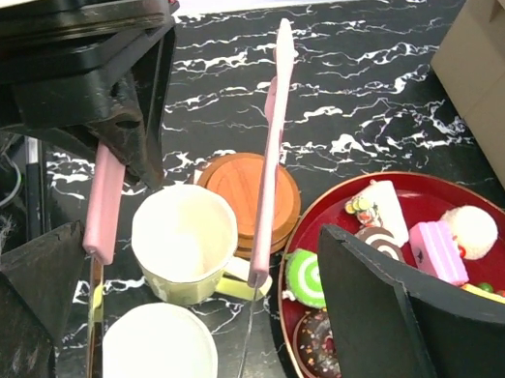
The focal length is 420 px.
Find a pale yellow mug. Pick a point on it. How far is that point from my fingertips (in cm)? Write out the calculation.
Where the fingertips would meet: at (197, 234), depth ≈ 14.9 cm
Pale yellow mug: at (186, 228), depth ≈ 33.2 cm
Ahead = object depth - fingertip depth = 33.2 - 14.9 = 18.3 cm
Right of the fingertips ≈ -1.8 cm
Down from the fingertips ≈ 1.7 cm
Total distance = sqrt(ahead^2 + right^2 + down^2) = sqrt(18.3^2 + (-1.8)^2 + 1.7^2) = 18.5 cm
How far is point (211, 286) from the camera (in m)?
0.34
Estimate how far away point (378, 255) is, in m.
0.11
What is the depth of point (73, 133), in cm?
15.0
